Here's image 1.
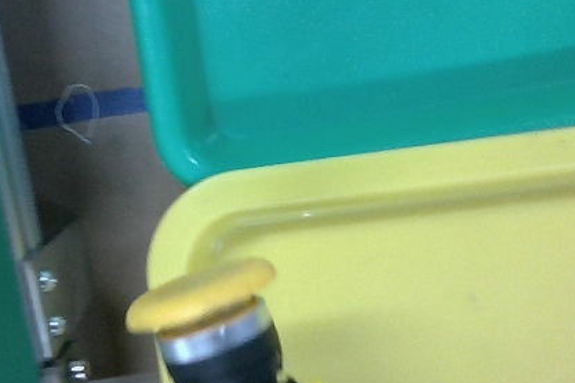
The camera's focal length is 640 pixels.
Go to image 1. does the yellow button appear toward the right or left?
left

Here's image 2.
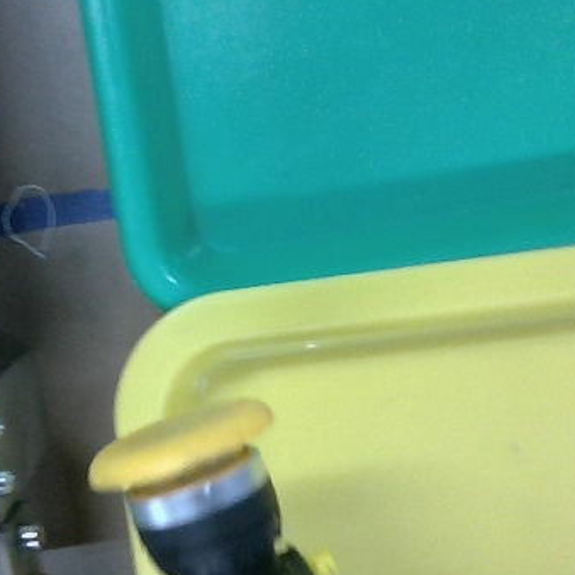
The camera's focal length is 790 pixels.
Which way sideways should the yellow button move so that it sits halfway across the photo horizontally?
right

